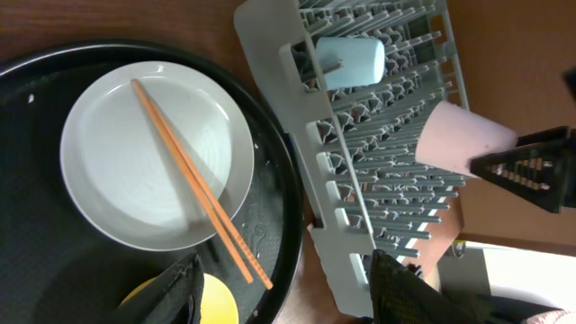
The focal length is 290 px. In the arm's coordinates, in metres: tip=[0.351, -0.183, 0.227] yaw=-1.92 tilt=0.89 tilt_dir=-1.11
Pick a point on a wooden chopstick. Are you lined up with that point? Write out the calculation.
Wooden chopstick: pixel (193, 175)
Going straight down, the gripper lands at: (125, 223)
Gap right in the image ≈ 0.058 m
Gap up in the image ≈ 0.048 m
Image right, in the arm's axes = (cos(yaw), sin(yaw)) = (cos(-1.92), sin(-1.92)) = (-0.342, -0.940)
Image up, in the arm's axes = (-sin(yaw), cos(yaw)) = (0.940, -0.342)
Move = gap right * image right + gap up * image up = 0.058 * (-0.342, -0.940) + 0.048 * (0.940, -0.342) = (0.025, -0.071) m
New position = tip + move = (0.351, -0.183) + (0.025, -0.071) = (0.376, -0.254) m
Distance to move = sqrt(0.025^2 + (-0.071)^2) = 0.075 m
Lined up (within 0.02 m)? 0.075 >= 0.02, so no
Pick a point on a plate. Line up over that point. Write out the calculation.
Plate: pixel (127, 185)
Going straight down, the gripper lands at: (125, 223)
Gap right in the image ≈ 0.000 m
Gap up in the image ≈ 0.035 m
Image right, in the arm's axes = (cos(yaw), sin(yaw)) = (cos(-1.92), sin(-1.92)) = (-0.342, -0.940)
Image up, in the arm's axes = (-sin(yaw), cos(yaw)) = (0.940, -0.342)
Move = gap right * image right + gap up * image up = 0.000 * (-0.342, -0.940) + 0.035 * (0.940, -0.342) = (0.033, -0.012) m
New position = tip + move = (0.351, -0.183) + (0.033, -0.012) = (0.384, -0.195) m
Distance to move = sqrt(0.033^2 + (-0.012)^2) = 0.035 m
Lined up before the move (within 0.02 m)? 0.035 >= 0.02, so no
